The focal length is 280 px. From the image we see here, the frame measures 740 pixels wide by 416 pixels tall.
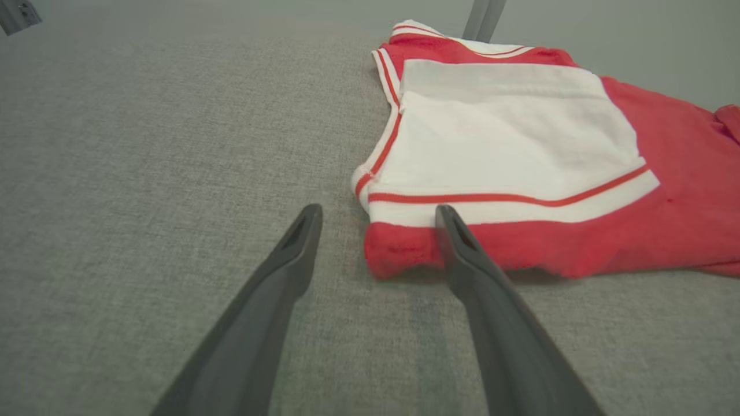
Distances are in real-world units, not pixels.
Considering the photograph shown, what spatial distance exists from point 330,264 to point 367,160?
0.056 m

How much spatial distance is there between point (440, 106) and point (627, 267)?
0.426ft

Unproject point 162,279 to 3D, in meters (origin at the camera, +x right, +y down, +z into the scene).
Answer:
(-0.079, 0.031, 0.106)

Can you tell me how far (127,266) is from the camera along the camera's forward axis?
0.106m

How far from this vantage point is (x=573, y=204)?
13.1 centimetres

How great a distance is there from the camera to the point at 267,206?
5.19 inches

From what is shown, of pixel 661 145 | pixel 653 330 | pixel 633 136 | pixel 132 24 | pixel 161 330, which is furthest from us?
pixel 132 24

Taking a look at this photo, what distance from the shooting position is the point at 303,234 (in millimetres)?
90

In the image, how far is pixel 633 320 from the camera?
0.396 feet

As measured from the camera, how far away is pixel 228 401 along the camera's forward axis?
2.07 inches

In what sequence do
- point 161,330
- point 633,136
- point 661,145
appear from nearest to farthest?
point 161,330 < point 633,136 < point 661,145

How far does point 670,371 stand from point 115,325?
0.715 ft

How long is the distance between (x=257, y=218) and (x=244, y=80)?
11.8 centimetres

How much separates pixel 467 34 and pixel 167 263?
2.249ft

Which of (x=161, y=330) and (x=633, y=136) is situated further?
(x=633, y=136)

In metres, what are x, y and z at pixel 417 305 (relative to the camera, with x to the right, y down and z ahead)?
(0.019, 0.043, 0.114)

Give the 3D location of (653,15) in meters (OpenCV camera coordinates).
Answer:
(0.595, -0.384, 0.550)

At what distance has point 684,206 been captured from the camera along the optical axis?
0.148 m

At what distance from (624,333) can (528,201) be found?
7.0 cm

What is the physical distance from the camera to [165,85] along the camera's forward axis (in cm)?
18.0

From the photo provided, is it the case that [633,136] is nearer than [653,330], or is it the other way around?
[653,330]

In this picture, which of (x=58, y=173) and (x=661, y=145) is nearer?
(x=58, y=173)

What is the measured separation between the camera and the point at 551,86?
6.47 inches
